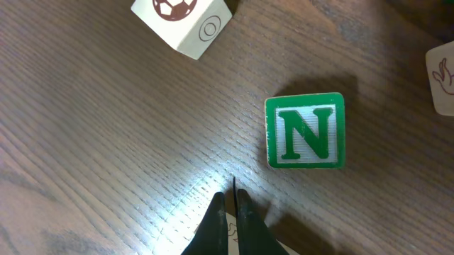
Question: how far left or right do the fingers have to go to be in line with the block near (440, 55)
Measure in millimetres.
Answer: 87 mm to the right

Question: Identify whether the green-faced cube near (305, 116) is left or right of the gripper in the image.
Answer: right

Question: How far above or below the gripper's pointing line does the block near (440, 55) sit in the in-hand camera (millimetres)?
Answer: 59 mm up

Question: How much does the wrist need to advance for the fingertips to be even with the block near (440, 55) (millimetres)?
Answer: 25 mm

Question: Tell me how far into the scene the green-faced cube near (305, 116) sits, measured from the camera. Measure in millimetres.
Answer: 88 mm

Question: Does the robot need to move its hand up or down, as its camera sees things, to point at the green-faced cube near (305, 116)?
Answer: up

